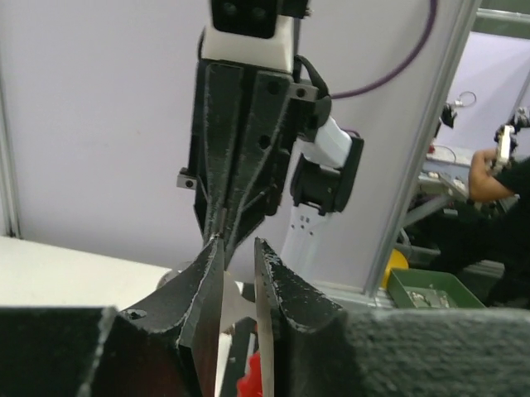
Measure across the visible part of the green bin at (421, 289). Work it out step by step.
Physical size: about 21.6 cm
Edge pixels: (387, 288), (466, 288)
Apparent size = 466 - 387 = 79 px
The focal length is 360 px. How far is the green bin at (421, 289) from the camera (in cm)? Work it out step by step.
Depth = focal length * physical size / apparent size = 360 * 21.6 / 79 = 98.4 cm
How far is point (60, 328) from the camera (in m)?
0.032
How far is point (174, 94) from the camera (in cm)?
80.5
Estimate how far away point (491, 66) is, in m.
2.756
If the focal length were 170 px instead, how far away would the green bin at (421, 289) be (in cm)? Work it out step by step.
Depth = focal length * physical size / apparent size = 170 * 21.6 / 79 = 46.5 cm
